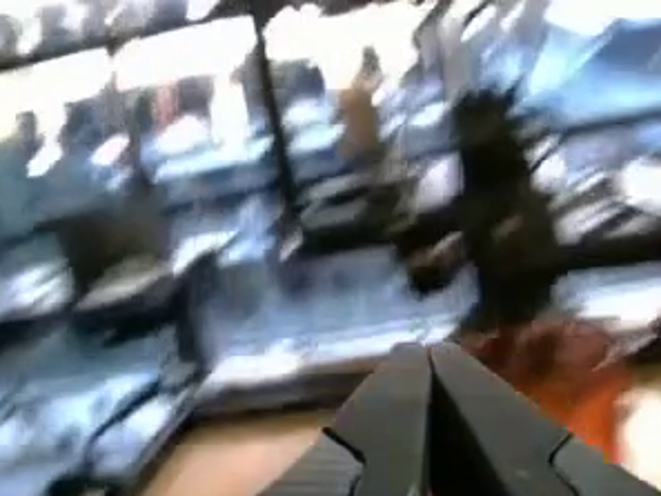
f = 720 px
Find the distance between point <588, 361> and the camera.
about 39.9 cm
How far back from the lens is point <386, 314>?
about 330.8 cm
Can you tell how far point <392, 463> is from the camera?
about 6.6 cm
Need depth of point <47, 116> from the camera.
about 332.4 cm
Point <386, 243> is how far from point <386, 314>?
about 225.1 cm
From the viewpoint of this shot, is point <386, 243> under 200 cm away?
yep
